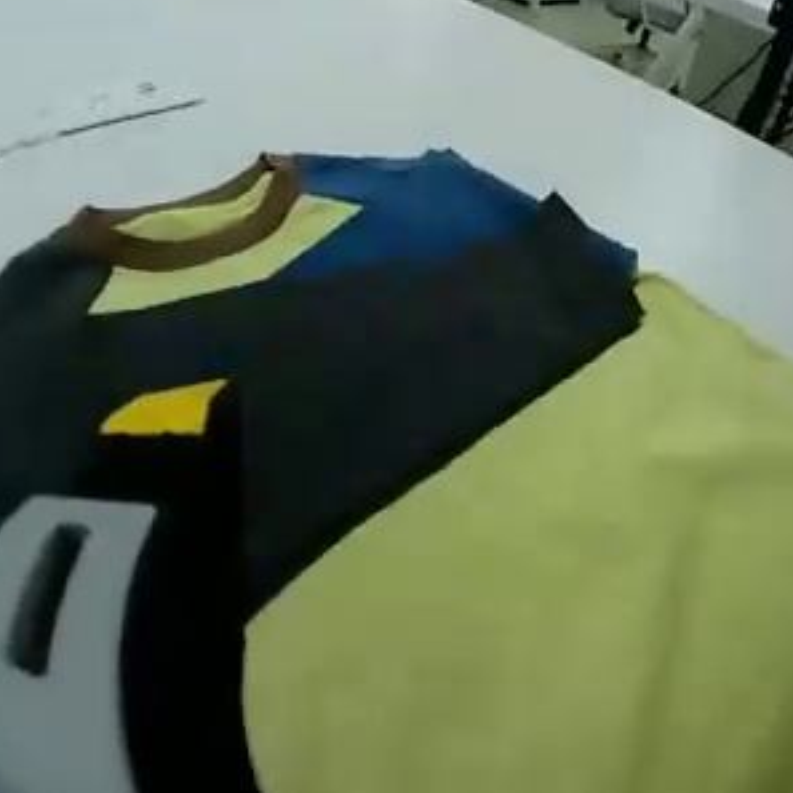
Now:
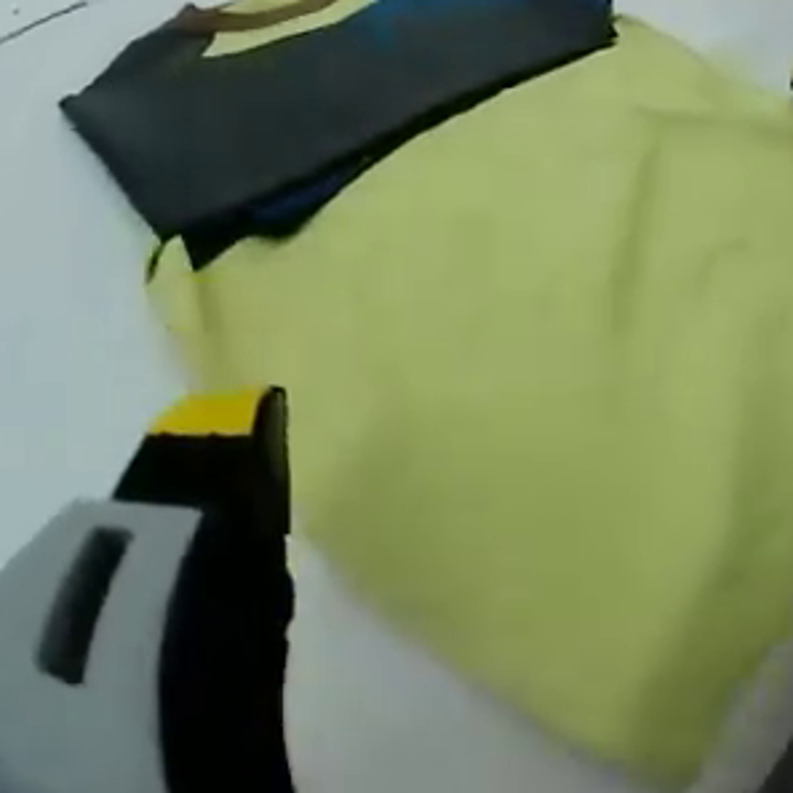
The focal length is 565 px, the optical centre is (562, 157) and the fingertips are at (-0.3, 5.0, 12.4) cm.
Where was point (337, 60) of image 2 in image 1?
[264, 353]
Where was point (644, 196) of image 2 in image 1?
[678, 613]
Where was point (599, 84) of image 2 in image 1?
[621, 396]
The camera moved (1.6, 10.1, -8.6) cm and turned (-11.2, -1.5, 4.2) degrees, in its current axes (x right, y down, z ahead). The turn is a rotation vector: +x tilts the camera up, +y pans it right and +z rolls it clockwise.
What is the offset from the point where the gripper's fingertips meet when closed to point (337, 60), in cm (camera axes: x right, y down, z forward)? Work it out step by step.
Match in image 1: (264, 353)
Lens distortion: too large to triangulate
Depth ≈ 29.0 cm
Right of the camera ≈ -12.4 cm
Down from the camera ≈ -5.3 cm
From the fingertips = (right, down, depth) - fingertips = (-12.4, -5.3, 29.0) - (-0.3, 5.0, 12.4) = (-12.1, -10.3, 16.6) cm
Between the fingers? no
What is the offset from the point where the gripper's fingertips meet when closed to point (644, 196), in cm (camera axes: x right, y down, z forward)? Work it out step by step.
Match in image 1: (678, 613)
Lens distortion: too large to triangulate
Depth ≈ 25.2 cm
Right of the camera = (x - centre x) × depth / focal length = (644 - 562) × 25.2 / 565 = 3.7 cm
Down from the camera = (y - centre y) × depth / focal length = (196 - 157) × 25.2 / 565 = 1.7 cm
From the fingertips = (right, down, depth) - fingertips = (3.7, 1.7, 25.2) - (-0.3, 5.0, 12.4) = (4.0, -3.3, 12.8) cm
Between the fingers? no
